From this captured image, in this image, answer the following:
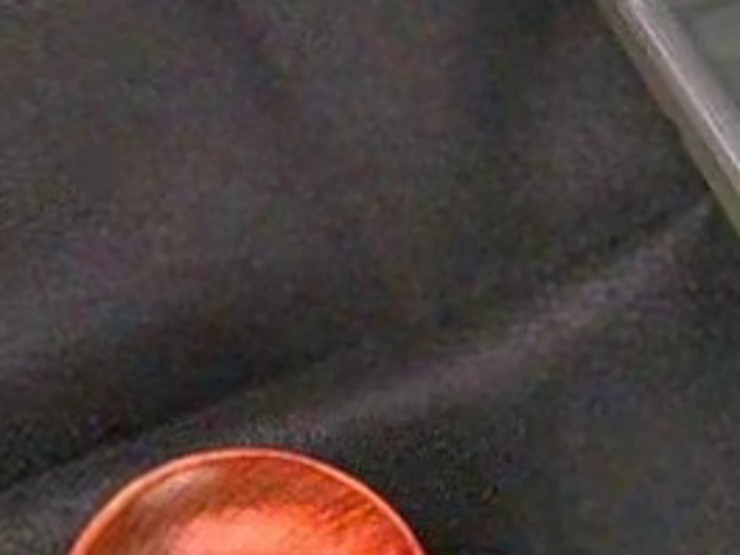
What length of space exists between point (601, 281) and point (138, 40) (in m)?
0.106

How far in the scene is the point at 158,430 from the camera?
20.4 centimetres

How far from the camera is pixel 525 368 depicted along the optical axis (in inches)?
8.64

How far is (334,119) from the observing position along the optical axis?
229 mm

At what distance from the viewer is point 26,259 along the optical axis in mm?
210

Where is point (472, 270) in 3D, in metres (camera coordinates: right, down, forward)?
(0.019, -0.002, 0.224)

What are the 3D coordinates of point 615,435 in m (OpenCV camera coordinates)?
(0.044, 0.029, 0.218)

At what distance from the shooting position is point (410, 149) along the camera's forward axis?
0.230 metres

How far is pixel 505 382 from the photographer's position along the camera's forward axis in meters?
0.218

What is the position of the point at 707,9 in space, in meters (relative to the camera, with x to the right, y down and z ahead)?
(0.068, -0.055, 0.238)

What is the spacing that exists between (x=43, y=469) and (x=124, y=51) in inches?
3.47

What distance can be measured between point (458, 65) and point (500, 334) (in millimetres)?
58

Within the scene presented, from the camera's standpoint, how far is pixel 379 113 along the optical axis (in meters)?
0.231

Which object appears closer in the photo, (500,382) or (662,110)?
(500,382)

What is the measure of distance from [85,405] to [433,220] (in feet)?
0.255

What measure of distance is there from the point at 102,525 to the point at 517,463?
7.9cm

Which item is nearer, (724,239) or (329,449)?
(329,449)

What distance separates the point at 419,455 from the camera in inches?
8.30

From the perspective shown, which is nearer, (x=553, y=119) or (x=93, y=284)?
(x=93, y=284)

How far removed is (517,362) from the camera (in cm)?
22.0

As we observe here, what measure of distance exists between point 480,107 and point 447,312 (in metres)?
0.045
